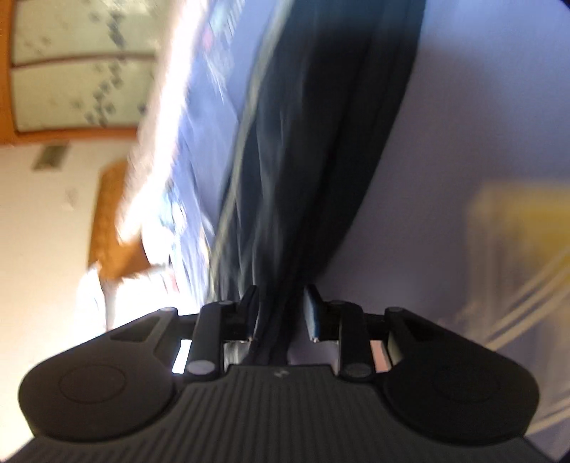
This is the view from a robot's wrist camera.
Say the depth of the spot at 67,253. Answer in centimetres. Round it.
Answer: roughly 119 centimetres
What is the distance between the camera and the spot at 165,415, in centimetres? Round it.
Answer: roughly 4 centimetres
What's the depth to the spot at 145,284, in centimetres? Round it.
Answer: roughly 88 centimetres
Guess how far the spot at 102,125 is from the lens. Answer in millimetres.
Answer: roughly 1834 millimetres
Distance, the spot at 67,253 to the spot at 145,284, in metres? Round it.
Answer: roughly 0.80 metres
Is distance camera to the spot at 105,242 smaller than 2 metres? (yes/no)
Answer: yes
